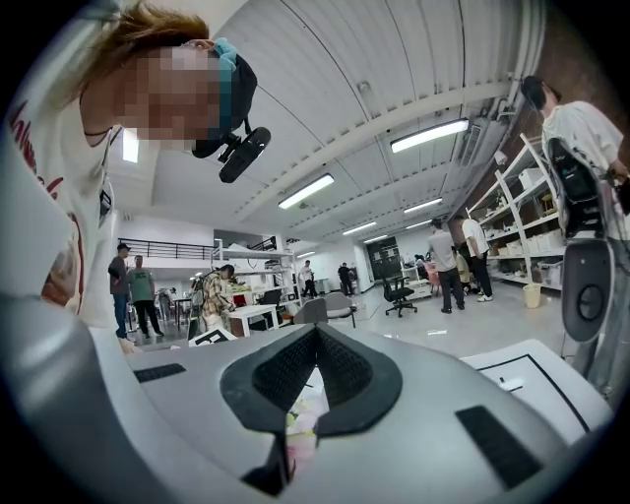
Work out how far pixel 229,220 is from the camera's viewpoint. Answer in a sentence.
In camera coordinates, pixel 229,220 has a depth of 12.0 feet.
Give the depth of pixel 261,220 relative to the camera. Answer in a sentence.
The depth of pixel 261,220 is 13.3 feet.
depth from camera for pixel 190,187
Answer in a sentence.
Looking through the camera, pixel 190,187 is about 6.9 feet away.
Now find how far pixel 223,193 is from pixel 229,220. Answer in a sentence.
Measured point to point, pixel 229,220 and pixel 223,193 are 4.0 feet apart.
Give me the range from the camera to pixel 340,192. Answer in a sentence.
From where the picture was taken, pixel 340,192 is about 11.4 feet away.
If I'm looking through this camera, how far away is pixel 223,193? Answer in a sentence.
Pixel 223,193 is at a depth of 8.5 feet.
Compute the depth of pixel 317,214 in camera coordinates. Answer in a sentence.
The estimated depth of pixel 317,214 from the camera is 14.6 feet.
